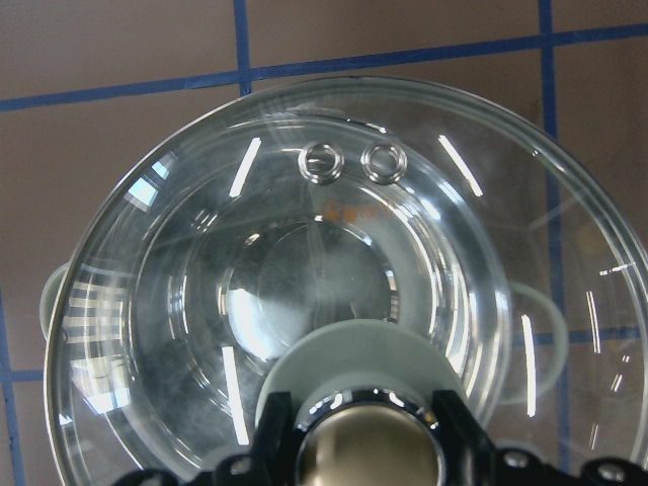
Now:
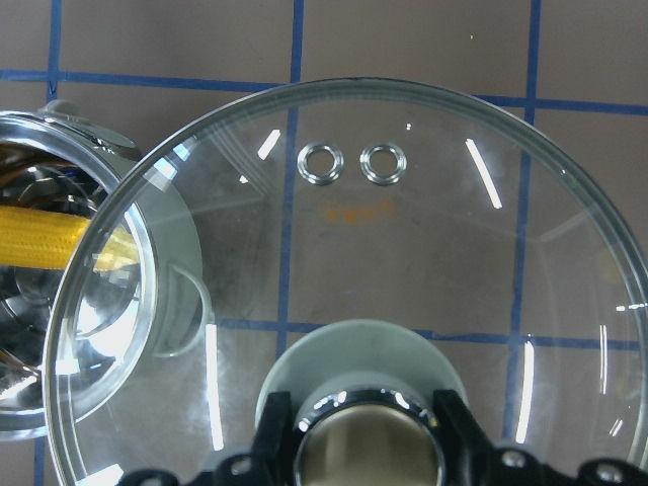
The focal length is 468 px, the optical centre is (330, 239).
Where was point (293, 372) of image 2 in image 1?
moved
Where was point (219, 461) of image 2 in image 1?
on the gripper
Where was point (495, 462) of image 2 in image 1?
on the gripper
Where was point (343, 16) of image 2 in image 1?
out of view
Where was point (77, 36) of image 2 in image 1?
[267, 22]
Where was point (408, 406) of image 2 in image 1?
moved
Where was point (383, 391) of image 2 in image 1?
moved
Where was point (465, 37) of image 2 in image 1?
out of view
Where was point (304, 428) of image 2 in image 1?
moved
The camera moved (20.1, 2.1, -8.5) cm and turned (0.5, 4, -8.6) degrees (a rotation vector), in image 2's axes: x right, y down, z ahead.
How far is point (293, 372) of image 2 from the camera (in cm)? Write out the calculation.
Match in image 1: it moved, so can't triangulate
Depth by eye ≈ 15.3 cm
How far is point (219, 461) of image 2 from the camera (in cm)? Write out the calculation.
Match in image 1: it moves with the camera, so can't triangulate
Depth by eye ≈ 11.2 cm
